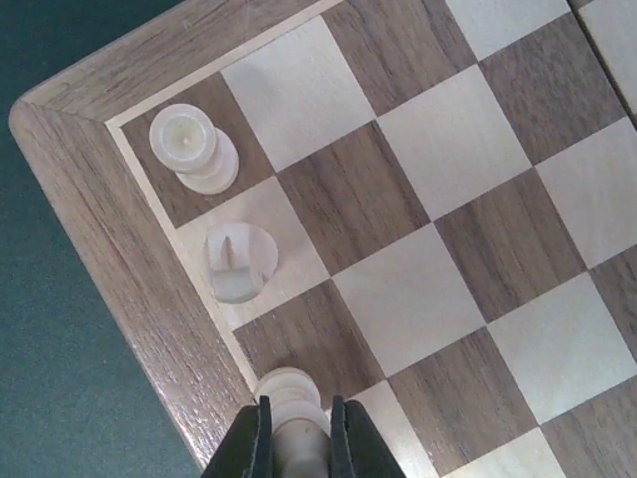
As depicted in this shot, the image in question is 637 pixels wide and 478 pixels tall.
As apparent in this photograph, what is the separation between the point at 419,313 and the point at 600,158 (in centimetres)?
6.1

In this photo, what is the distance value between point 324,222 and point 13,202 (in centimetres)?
9.8

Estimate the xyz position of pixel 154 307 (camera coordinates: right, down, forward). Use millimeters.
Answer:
(-43, 18, 124)

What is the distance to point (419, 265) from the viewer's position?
12.7 cm

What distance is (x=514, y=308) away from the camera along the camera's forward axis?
5.06 inches

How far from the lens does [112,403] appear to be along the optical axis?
14.5 cm

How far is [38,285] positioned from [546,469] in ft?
0.51

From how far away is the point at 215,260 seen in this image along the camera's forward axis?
0.09 meters

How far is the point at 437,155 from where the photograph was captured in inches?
5.02

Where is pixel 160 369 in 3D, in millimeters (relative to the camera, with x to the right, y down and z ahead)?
(-41, 34, 124)

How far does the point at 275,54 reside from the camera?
12.5 centimetres

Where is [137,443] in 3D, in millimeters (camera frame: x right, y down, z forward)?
(-56, 64, 146)

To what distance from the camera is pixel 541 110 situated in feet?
0.42

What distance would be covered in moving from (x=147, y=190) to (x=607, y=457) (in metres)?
0.14

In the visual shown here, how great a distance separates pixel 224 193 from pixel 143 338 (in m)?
0.04

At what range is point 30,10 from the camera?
14.6 cm

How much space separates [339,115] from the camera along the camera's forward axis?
12.6 cm

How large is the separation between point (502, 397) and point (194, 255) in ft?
0.29
